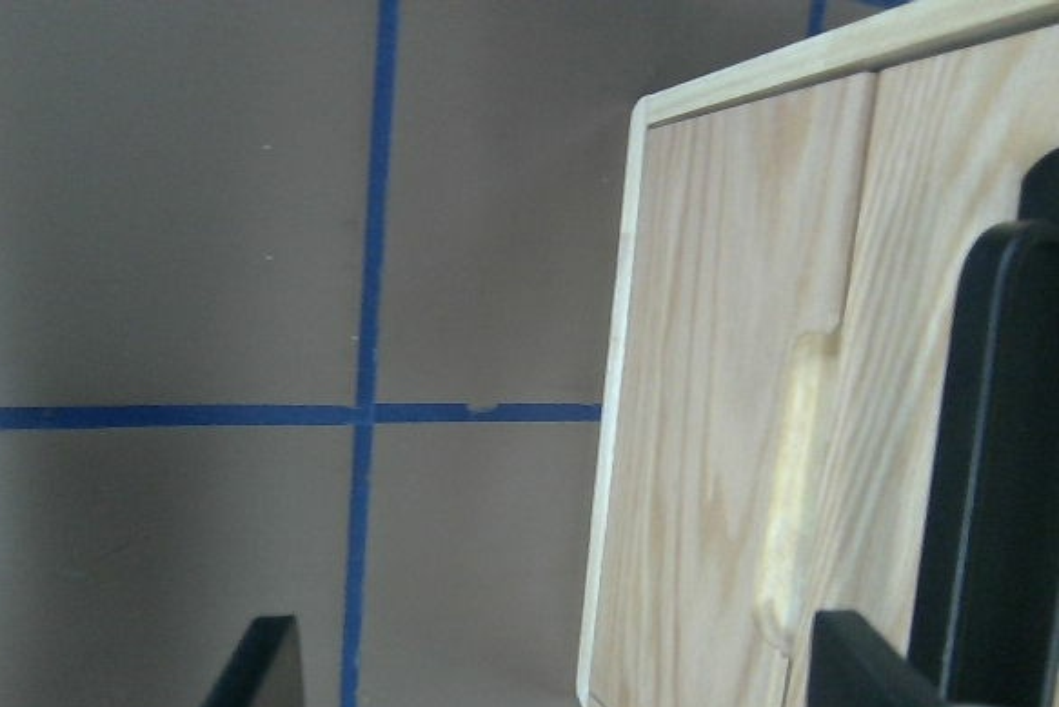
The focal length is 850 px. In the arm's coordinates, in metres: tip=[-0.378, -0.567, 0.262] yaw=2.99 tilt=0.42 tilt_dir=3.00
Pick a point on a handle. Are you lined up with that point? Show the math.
Handle: pixel (996, 457)
Going straight down, the gripper lands at: (289, 409)
Error right in the image: about 0.130 m
Error up in the image: about 0.019 m, after correcting for the viewing angle (in raw pixels, the point is below the landing spot)
Image right, in the arm's axes = (cos(yaw), sin(yaw)) = (cos(2.99), sin(2.99)) = (-0.989, 0.151)
Image up, in the arm's axes = (-sin(yaw), cos(yaw)) = (-0.151, -0.989)
Move = error right * image right + error up * image up = 0.130 * (-0.989, 0.151) + 0.019 * (-0.151, -0.989) = (-0.131, 0.001) m
Goal = tip + move = (-0.378, -0.567) + (-0.131, 0.001) = (-0.509, -0.566) m
Distance to move = sqrt((-0.131)^2 + 0.001^2) = 0.131 m
Lined up (within 0.02 m)? 0.131 >= 0.02, so no
